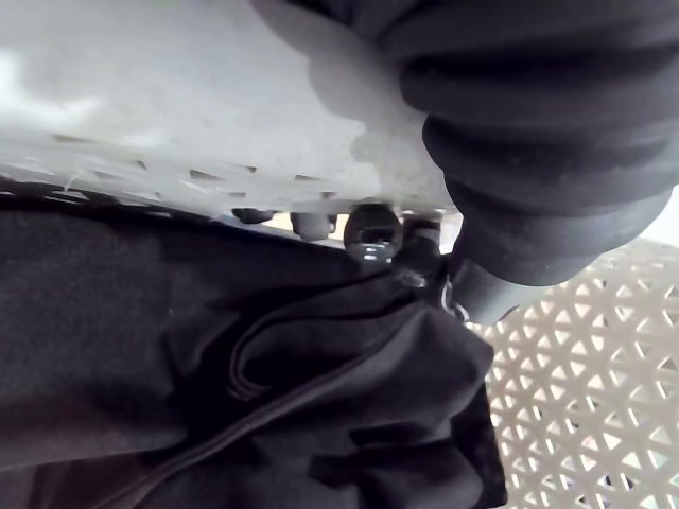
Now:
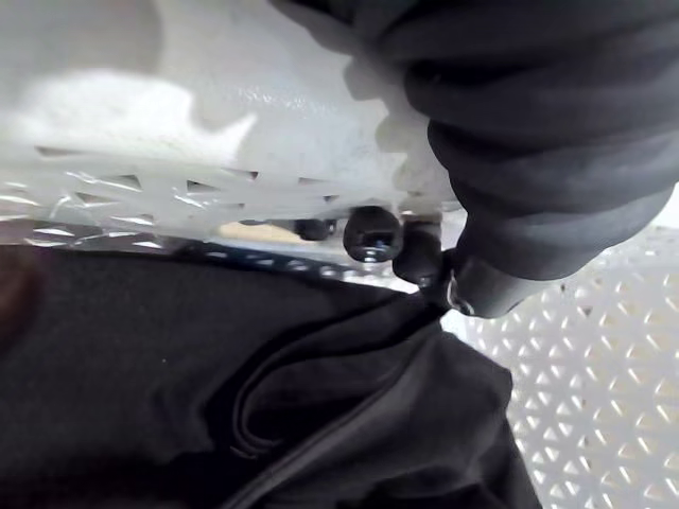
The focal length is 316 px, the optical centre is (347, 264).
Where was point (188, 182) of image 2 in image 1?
moved
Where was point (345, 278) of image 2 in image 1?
hidden
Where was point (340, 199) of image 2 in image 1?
moved
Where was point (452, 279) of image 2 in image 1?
on the gripper
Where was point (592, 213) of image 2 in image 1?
on the gripper
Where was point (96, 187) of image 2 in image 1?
moved
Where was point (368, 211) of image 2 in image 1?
on the gripper
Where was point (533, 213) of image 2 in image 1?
on the gripper
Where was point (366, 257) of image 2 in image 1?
on the gripper
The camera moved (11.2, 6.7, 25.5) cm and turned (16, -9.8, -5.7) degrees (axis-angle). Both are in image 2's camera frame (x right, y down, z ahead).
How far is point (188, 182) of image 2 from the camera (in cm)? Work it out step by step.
Match in image 1: it moved, so can't triangulate
Depth ≈ 8.4 cm
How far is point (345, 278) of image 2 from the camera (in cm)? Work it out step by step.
Match in image 1: hidden, so can't triangulate
Depth ≈ 15.8 cm
